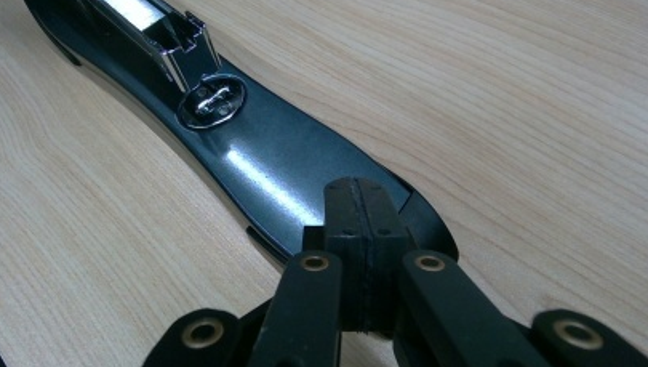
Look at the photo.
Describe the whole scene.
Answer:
A dark, glossy stapler-like object with a shiny oval metal plate and a metal channel lies on a light wood-grain surface. A black gripper with closed jaws and brass-coloured rings at its joints reaches in from the bottom, in front of one end of the object.
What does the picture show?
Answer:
A black robotic gripper is in front of what looks like an open dark stapler on a light wood-grain table.
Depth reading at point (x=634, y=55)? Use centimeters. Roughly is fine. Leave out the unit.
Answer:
16
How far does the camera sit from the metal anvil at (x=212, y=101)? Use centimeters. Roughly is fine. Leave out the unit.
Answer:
14
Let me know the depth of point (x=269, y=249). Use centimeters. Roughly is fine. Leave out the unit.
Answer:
12
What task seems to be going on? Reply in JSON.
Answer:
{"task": "possibly approaching or handling a stapler", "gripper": "closed", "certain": false}
